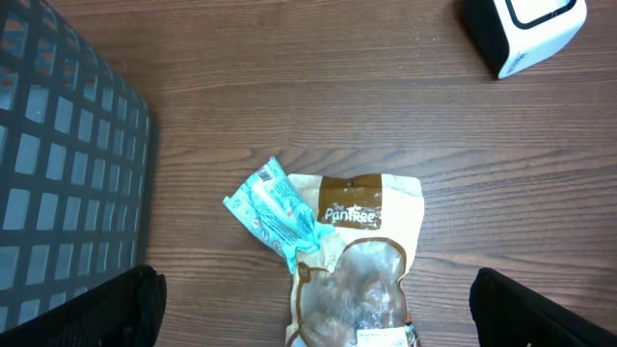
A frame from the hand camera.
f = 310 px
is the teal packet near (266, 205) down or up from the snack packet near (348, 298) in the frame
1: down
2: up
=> 2
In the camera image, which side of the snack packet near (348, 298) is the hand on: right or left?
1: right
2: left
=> 2
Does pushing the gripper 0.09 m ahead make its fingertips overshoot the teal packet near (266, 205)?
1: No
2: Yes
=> 1
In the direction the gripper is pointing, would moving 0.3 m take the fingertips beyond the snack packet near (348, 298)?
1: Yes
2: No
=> 1
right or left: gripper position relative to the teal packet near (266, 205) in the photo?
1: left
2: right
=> 2
